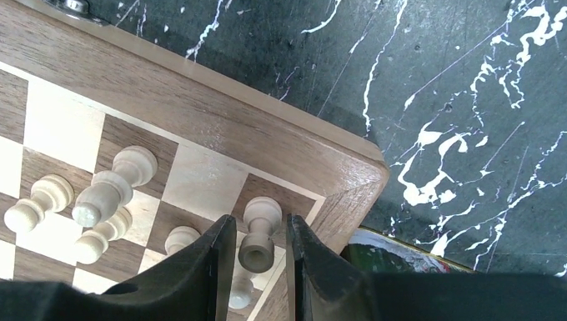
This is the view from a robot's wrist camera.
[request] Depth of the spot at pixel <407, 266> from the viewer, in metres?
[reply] around 0.173 metres
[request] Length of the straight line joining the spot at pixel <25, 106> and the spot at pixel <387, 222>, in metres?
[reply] around 0.170 metres
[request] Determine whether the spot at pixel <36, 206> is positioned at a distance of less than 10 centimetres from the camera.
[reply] no
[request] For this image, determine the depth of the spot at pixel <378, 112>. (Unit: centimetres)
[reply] around 16.0 centimetres
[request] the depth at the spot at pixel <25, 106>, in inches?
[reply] around 5.6 inches
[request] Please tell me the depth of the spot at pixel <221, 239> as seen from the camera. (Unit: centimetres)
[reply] around 11.3 centimetres
